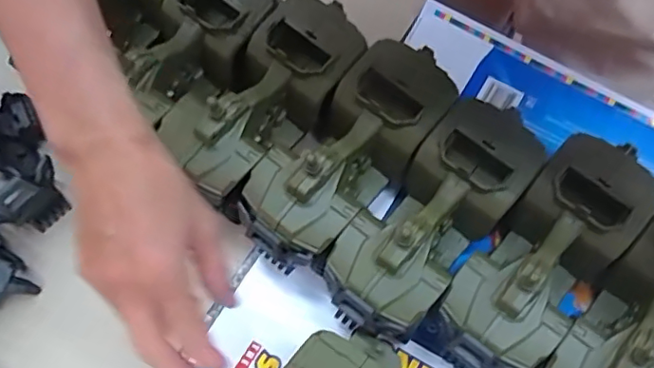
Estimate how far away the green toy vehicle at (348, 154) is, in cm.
41.8
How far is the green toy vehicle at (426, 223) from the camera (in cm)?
40.3
